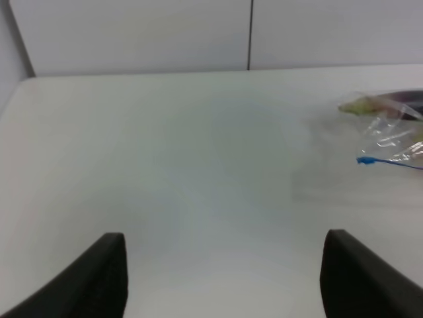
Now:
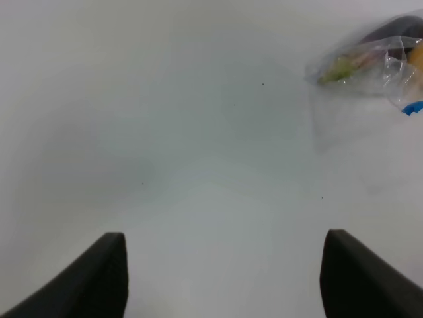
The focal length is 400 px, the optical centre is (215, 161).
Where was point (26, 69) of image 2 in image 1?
[88, 166]
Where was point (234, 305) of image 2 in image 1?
out of view
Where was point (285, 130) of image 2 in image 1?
[314, 216]
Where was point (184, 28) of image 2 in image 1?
[221, 126]
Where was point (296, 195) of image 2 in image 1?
hidden
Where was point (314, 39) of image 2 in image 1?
[337, 132]
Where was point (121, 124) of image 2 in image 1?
[167, 212]
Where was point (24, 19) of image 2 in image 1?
[86, 123]
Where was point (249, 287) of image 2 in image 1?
out of view
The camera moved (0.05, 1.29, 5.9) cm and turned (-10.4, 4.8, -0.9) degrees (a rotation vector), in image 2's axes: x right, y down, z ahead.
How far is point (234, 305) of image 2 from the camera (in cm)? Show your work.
In image 1: out of view, so can't triangulate
Depth ≈ 35.1 cm
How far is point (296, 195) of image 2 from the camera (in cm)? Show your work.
In image 1: hidden, so can't triangulate
Depth ≈ 41.6 cm
